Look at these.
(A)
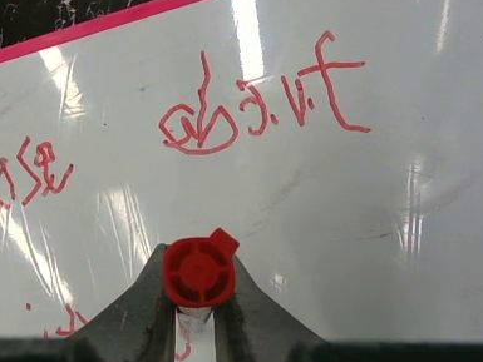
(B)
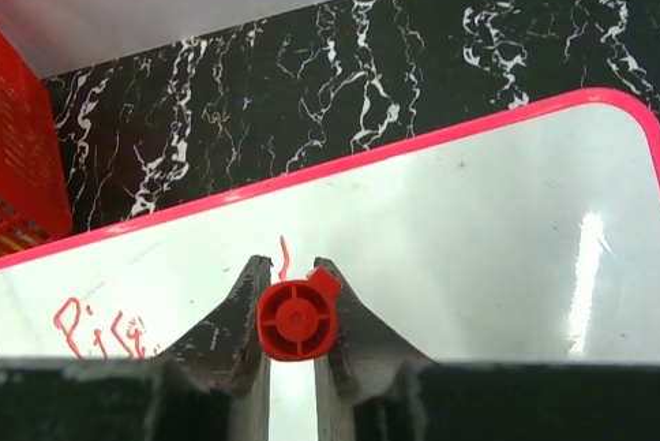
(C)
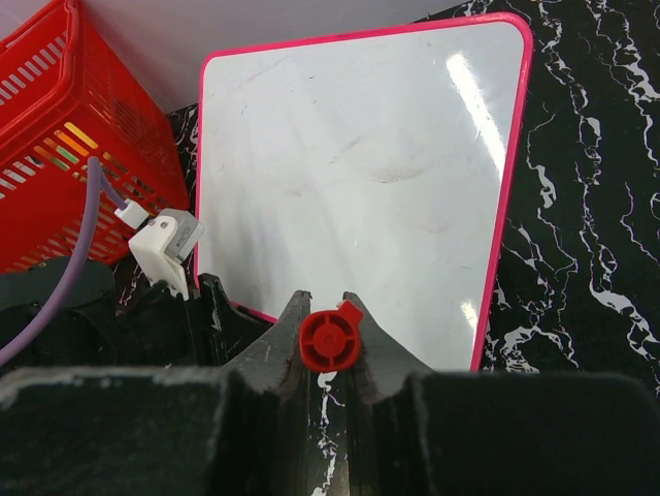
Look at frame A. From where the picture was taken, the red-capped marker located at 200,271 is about 10.0 centimetres away.
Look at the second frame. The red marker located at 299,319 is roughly 1.4 centimetres across.
